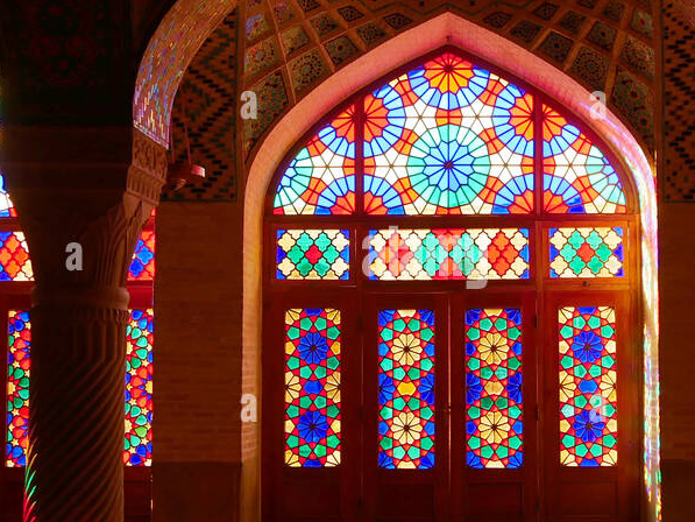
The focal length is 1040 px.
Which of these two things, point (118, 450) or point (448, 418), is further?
point (448, 418)

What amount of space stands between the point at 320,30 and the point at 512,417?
3874mm

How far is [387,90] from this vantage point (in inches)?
393

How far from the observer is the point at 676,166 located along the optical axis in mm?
8794

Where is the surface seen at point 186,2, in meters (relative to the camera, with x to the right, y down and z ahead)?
(-0.85, -1.37, 5.70)

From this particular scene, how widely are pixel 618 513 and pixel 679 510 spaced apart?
92cm

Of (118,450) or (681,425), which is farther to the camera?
(681,425)

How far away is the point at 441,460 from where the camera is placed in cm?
948

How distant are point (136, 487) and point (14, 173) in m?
4.85

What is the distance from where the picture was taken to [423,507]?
9.46m

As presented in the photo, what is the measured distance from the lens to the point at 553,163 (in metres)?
9.77

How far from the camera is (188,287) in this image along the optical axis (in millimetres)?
9024

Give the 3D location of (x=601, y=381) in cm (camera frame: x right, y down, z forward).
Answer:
(235, 111, 946)

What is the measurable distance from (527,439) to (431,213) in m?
2.29

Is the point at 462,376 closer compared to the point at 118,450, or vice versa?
the point at 118,450

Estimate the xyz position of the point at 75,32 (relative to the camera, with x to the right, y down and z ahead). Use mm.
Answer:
(-1390, -1169, 5538)

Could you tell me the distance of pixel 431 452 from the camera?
9.50 m

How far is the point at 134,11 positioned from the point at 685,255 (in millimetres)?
5274

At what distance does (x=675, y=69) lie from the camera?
28.9 ft

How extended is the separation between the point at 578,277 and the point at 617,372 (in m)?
0.95

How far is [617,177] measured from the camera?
31.8 ft
